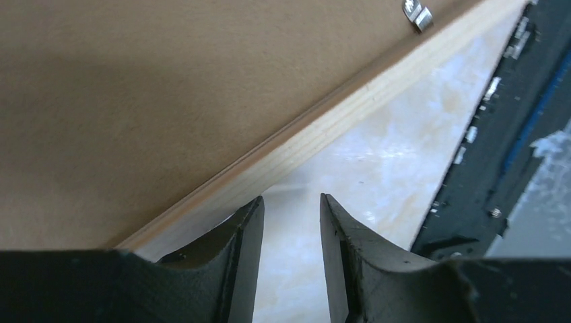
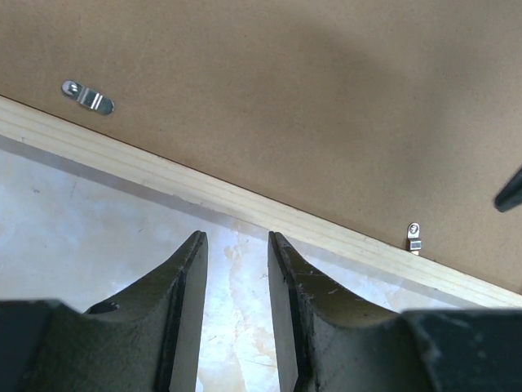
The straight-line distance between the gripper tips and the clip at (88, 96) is 95 mm.
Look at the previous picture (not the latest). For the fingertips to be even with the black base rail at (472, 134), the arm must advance 64 mm.
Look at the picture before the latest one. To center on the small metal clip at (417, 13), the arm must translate right.
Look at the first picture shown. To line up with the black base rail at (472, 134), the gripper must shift right.
